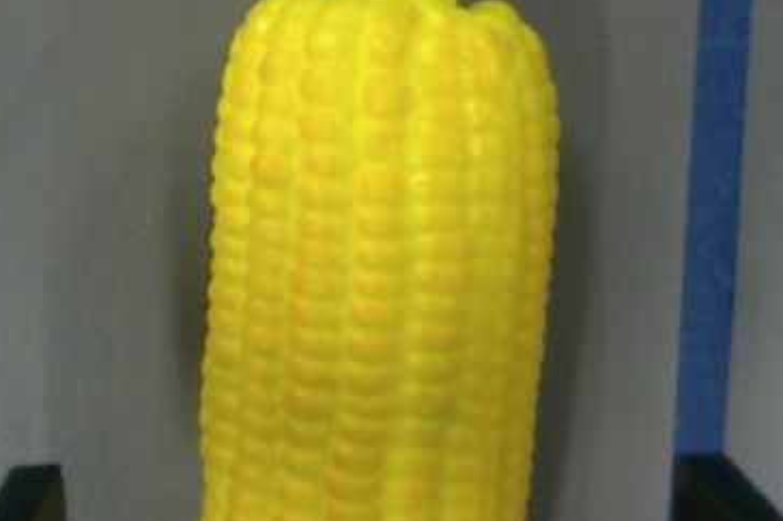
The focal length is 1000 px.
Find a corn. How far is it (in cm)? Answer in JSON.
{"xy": [386, 158], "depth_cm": 13.2}
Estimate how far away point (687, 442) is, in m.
0.182
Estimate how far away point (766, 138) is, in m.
0.180
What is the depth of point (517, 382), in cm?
14.1
